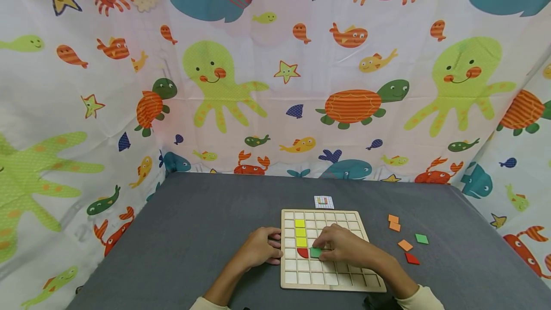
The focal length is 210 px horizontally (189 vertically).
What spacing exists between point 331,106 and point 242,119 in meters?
0.261

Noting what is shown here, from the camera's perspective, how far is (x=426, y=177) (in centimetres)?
70.8

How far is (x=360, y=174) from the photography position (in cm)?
73.0

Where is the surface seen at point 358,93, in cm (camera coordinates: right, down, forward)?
(22.1, -18.2, 55.2)

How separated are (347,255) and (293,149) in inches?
14.55

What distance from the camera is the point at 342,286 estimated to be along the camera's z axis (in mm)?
449

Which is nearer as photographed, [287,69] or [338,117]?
[287,69]

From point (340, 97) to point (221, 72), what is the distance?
1.068 feet

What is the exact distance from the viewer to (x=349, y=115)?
1.953ft

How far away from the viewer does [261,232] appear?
476mm

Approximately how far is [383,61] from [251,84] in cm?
33.2

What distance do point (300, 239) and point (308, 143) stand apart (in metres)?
0.312

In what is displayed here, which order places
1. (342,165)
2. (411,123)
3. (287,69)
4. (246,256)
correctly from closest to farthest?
(246,256), (287,69), (411,123), (342,165)

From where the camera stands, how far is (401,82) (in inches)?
20.61

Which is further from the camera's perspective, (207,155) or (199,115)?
(207,155)

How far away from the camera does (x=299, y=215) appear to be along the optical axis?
1.993ft

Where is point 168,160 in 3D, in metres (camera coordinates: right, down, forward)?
(-0.409, 0.025, 0.806)

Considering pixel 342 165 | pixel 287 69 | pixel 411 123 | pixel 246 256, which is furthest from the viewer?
pixel 342 165

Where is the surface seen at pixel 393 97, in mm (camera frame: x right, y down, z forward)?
(312, -168, 548)

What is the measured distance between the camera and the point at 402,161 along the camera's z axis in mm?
674

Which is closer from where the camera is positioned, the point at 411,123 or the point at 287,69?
the point at 287,69

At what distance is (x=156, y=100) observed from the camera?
63.5 cm

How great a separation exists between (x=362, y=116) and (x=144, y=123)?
0.614 meters
